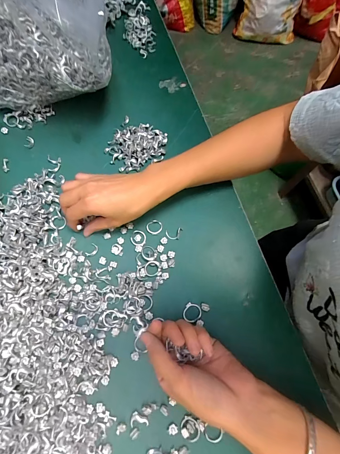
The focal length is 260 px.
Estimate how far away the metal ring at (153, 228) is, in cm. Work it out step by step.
Endpoints: (146, 227), (162, 227)
Actual size ≈ 2.3 cm
Apparent size = 162 − 146 = 16 px
Distance = focal length × actual size / apparent size = 260 × 2.3 / 16 = 37.4 cm
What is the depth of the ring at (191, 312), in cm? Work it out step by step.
Endpoints: (192, 302), (192, 323)
Actual size ≈ 2.5 cm
Apparent size = 323 − 302 = 21 px
Distance = focal length × actual size / apparent size = 260 × 2.5 / 21 = 31.0 cm
